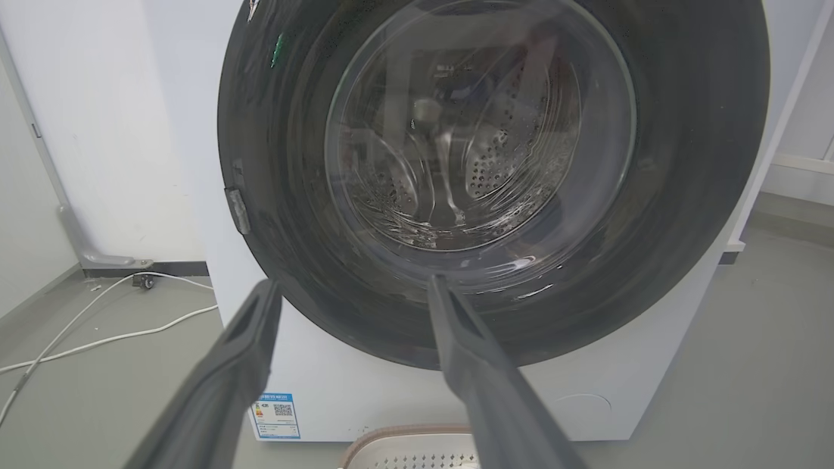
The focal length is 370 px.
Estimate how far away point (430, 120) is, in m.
0.390
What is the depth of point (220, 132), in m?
0.335
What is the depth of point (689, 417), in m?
0.638
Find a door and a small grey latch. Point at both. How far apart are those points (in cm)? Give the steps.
Door: pixel (685, 189), depth ~ 33.9 cm
Small grey latch: pixel (238, 211), depth ~ 36.3 cm
Offset in the image plane ~ 42.7 cm
Depth offset = 36.3 - 33.9 = 2.4 cm
Straight-line distance = sqrt(offset in the image plane**2 + depth offset**2) = sqrt(42.7**2 + 2.4**2) = 42.8 cm
